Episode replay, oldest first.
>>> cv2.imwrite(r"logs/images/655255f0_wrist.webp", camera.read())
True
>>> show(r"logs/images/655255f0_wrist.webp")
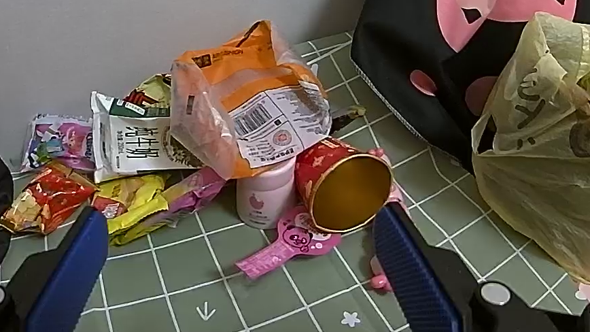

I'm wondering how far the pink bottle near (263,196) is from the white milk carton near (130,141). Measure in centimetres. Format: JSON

{"result_cm": 14.7}

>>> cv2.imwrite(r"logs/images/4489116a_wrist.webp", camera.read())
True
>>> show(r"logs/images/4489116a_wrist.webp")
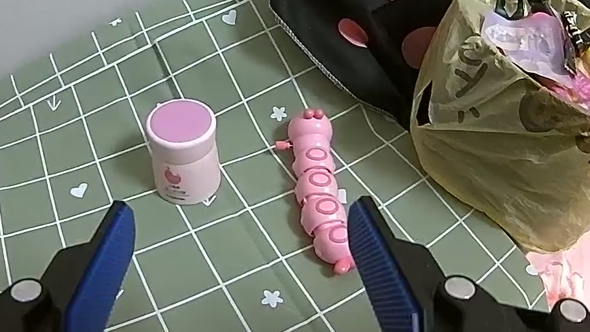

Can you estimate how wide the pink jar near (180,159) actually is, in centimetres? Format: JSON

{"result_cm": 4.9}

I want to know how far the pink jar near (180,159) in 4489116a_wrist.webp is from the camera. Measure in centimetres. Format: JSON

{"result_cm": 28.8}

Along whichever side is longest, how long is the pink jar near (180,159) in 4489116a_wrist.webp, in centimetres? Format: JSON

{"result_cm": 8.2}

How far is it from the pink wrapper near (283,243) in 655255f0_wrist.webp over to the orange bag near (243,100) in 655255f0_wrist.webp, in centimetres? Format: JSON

{"result_cm": 12.1}

